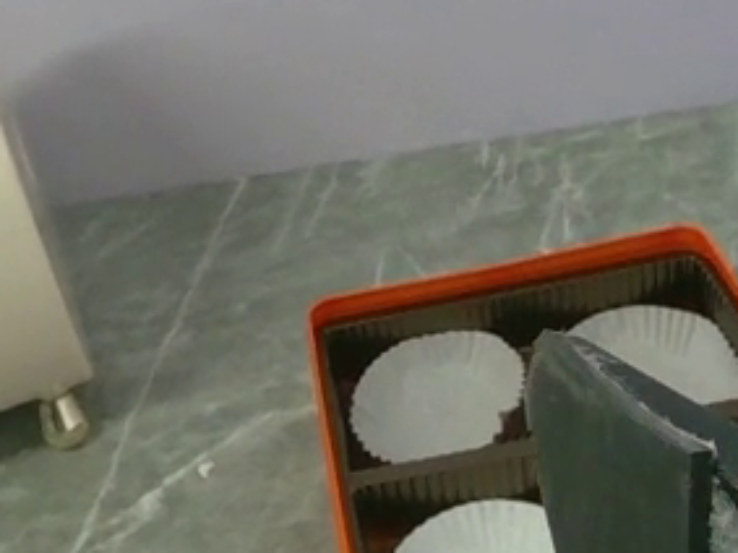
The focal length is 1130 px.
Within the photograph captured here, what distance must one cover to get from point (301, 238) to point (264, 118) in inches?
3.66

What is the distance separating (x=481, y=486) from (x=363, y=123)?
1.044ft

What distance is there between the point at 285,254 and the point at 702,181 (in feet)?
0.823

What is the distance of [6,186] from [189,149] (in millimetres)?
295

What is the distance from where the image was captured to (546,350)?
14.9 cm

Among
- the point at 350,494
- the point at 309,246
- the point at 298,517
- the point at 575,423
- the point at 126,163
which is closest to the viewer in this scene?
the point at 575,423

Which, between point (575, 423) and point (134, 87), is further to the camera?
point (134, 87)

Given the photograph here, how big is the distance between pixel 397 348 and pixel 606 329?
0.334 ft

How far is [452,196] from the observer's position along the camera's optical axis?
0.712 m

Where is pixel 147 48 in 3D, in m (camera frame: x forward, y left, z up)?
(0.705, 0.142, 0.146)

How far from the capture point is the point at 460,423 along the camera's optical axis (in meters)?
0.535

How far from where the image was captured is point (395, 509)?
499mm

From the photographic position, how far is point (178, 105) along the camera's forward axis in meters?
0.731

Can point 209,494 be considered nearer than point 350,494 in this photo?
No

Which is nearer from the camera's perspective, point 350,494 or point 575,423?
point 575,423

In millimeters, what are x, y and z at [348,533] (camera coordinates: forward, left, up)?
(463, 10, -103)

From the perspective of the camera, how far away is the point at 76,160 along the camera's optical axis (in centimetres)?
75.2

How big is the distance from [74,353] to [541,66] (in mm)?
362

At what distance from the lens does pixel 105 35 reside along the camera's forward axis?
0.698 metres

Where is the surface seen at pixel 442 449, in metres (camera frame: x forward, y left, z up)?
(0.523, -0.031, -0.078)

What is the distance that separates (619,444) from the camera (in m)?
0.119

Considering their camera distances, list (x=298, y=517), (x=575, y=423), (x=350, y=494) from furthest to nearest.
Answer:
(x=298, y=517) > (x=350, y=494) > (x=575, y=423)

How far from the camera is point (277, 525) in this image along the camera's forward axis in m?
0.538
